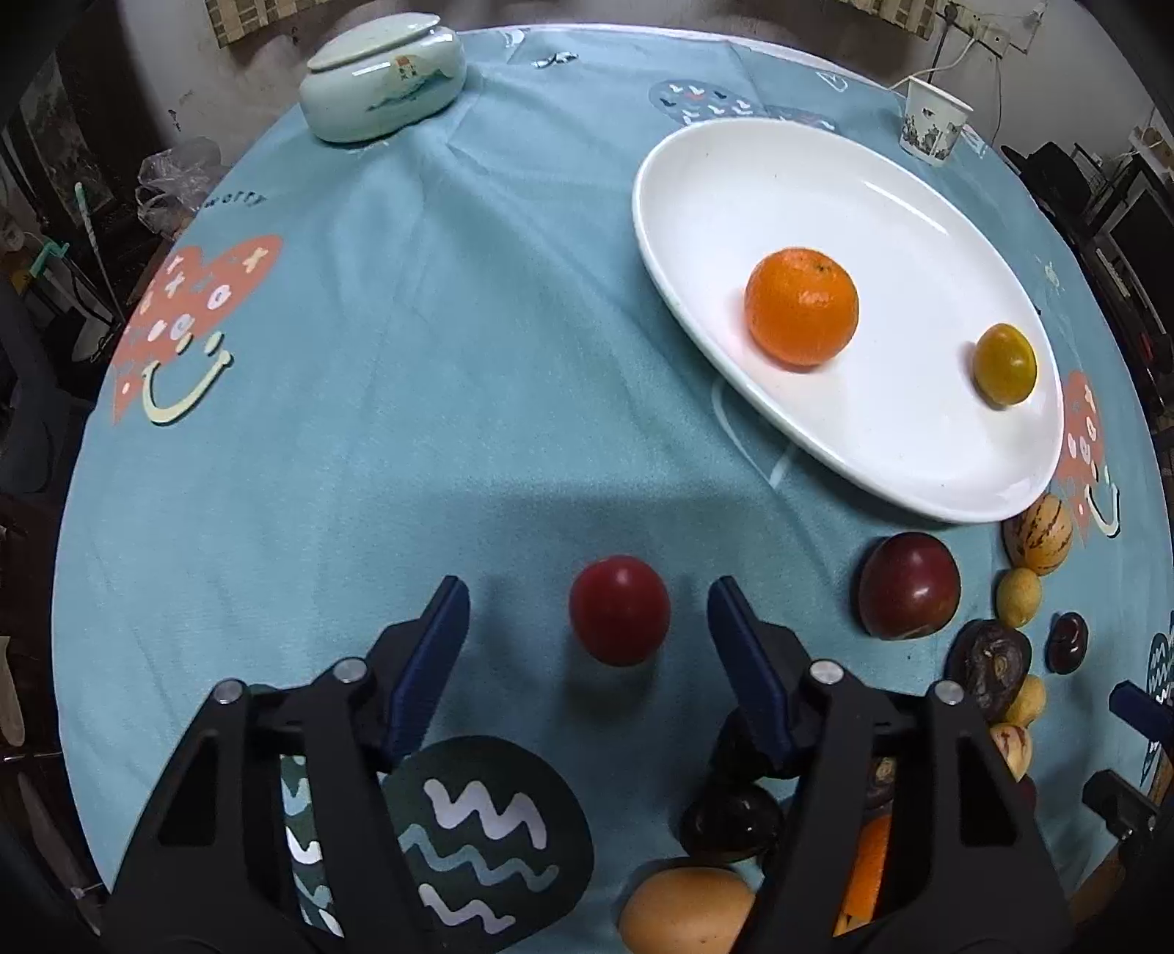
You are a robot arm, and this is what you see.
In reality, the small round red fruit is 0.03 metres wide.
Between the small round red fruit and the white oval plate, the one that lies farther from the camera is the white oval plate.
